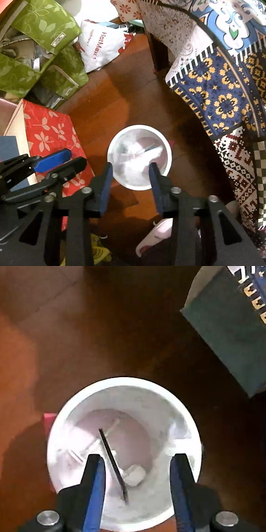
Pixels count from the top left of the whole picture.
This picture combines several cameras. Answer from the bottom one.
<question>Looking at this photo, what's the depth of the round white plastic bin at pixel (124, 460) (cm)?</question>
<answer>roughly 49.2 cm</answer>
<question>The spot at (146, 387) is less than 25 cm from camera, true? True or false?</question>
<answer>false</answer>
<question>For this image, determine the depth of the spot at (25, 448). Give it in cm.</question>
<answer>roughly 49.7 cm</answer>
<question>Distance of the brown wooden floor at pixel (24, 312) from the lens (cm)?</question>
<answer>roughly 53.2 cm</answer>
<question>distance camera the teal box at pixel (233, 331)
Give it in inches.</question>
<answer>roughly 19.9 in</answer>
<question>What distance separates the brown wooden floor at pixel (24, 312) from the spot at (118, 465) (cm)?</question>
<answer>roughly 34.5 cm</answer>
